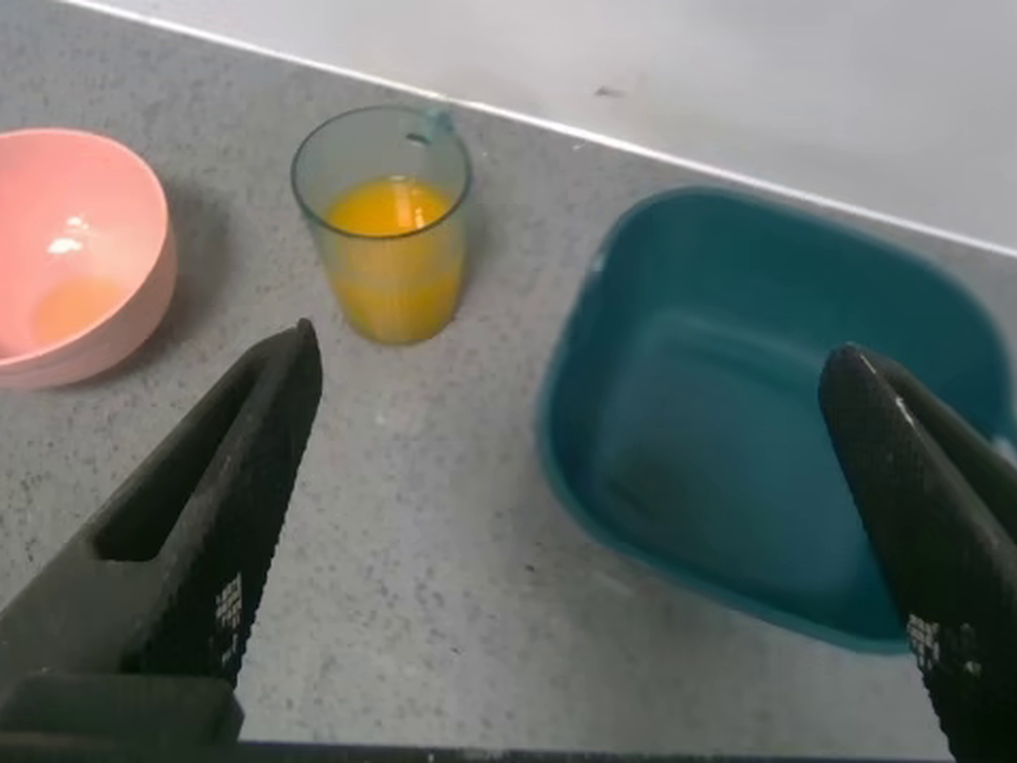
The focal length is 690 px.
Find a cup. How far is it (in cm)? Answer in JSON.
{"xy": [382, 160], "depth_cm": 36.4}
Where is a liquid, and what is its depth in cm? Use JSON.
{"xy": [81, 299], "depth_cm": 39.5}
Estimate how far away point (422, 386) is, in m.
0.39
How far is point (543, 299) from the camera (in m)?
0.43
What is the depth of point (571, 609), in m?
0.34
